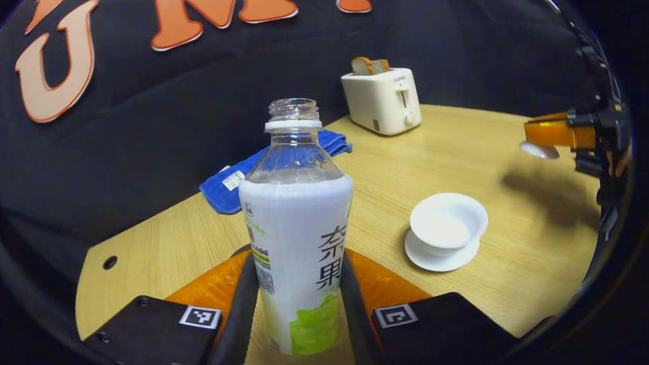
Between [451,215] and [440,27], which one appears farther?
[440,27]

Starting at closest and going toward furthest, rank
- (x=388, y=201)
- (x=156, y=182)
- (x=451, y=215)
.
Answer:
(x=451, y=215) < (x=388, y=201) < (x=156, y=182)

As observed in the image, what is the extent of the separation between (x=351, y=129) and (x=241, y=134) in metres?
0.325

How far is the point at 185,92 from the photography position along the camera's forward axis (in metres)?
0.419

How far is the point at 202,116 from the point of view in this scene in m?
0.474

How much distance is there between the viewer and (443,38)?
0.672 metres

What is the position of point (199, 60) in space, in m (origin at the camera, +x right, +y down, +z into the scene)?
(-0.292, -0.325, 0.396)

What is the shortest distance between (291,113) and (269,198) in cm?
4.8

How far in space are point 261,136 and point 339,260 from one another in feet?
1.814

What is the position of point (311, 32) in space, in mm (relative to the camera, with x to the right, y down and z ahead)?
(-21, -492, 517)

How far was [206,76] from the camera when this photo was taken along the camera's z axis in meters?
0.427

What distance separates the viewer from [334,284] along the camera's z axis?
11.9 centimetres

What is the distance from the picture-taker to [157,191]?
481 mm

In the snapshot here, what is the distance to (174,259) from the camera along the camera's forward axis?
319 mm

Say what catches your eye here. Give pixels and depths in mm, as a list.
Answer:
- light wooden table [477,141]: 408 mm

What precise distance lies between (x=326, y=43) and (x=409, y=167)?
497 millimetres

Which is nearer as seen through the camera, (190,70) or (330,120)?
(190,70)

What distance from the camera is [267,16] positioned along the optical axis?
1.368 ft
